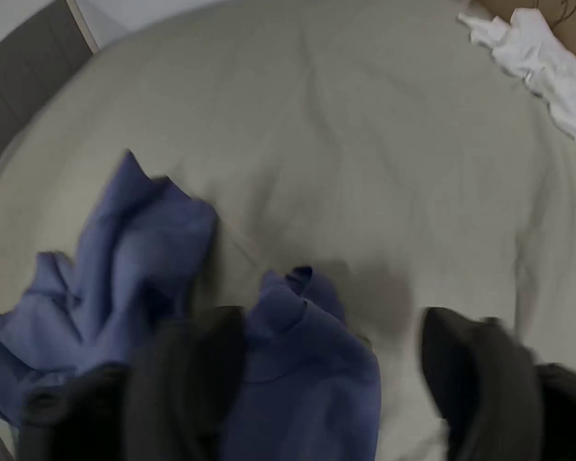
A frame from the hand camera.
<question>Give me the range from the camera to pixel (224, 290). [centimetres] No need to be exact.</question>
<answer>17 centimetres.</answer>
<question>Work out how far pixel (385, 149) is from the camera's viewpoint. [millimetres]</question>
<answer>192 millimetres.</answer>
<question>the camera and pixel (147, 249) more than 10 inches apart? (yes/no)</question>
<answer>No.</answer>
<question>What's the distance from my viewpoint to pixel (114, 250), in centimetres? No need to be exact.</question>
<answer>13 centimetres.</answer>
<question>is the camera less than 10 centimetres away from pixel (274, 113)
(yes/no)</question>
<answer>No.</answer>
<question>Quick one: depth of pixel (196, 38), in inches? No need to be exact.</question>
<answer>17 inches.</answer>
